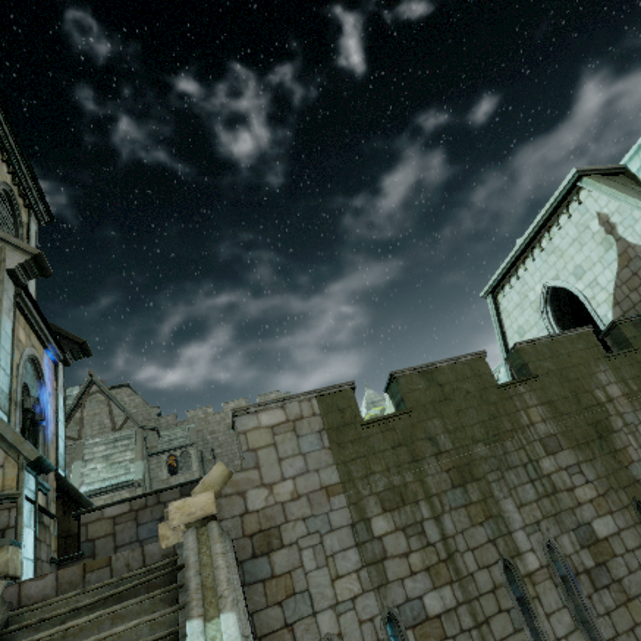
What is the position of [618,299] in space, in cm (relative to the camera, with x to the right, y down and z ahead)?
(849, -58, 1245)

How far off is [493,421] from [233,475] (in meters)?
5.12

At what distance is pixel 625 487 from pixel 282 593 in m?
6.90

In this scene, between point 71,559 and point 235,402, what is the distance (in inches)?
1422

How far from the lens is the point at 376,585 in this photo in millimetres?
7636

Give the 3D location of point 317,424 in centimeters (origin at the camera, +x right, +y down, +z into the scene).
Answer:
(1, 191, 887)

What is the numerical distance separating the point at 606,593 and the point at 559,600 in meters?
0.95

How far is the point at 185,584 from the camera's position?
20.9ft

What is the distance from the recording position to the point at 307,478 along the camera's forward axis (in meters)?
8.35

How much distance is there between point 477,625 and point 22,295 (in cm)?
1165

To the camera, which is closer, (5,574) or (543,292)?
(5,574)

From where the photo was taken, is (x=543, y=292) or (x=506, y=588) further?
(x=543, y=292)

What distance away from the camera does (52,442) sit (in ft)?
42.9

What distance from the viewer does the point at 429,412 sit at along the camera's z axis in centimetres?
929

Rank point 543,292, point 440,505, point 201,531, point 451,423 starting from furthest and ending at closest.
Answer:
point 543,292 > point 451,423 > point 440,505 > point 201,531

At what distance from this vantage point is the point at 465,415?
9.38 m

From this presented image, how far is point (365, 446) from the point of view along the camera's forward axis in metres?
8.78

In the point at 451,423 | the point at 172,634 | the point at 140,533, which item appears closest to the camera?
the point at 172,634

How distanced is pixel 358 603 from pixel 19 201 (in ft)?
52.4

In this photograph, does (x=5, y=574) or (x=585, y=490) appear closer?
(x=5, y=574)

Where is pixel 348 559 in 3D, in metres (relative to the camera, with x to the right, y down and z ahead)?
(0.51, 3.82, 7.79)

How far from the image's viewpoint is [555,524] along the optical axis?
847cm

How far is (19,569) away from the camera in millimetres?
8310
